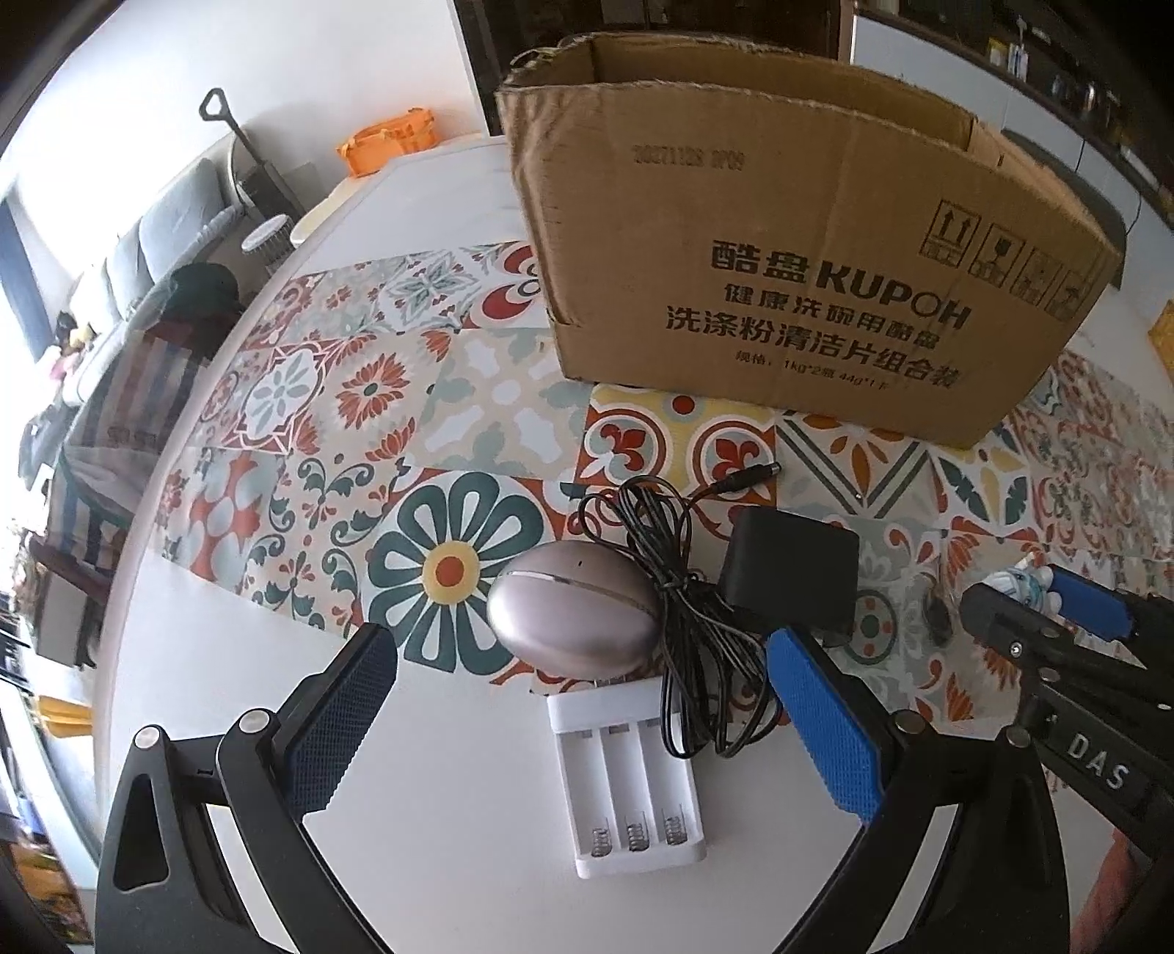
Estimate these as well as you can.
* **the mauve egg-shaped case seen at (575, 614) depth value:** 5.8in
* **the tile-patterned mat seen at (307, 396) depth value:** 10.1in
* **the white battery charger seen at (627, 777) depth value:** 5.5in
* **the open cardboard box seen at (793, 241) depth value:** 4.6in
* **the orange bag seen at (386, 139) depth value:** 37.0in
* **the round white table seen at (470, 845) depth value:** 5.4in
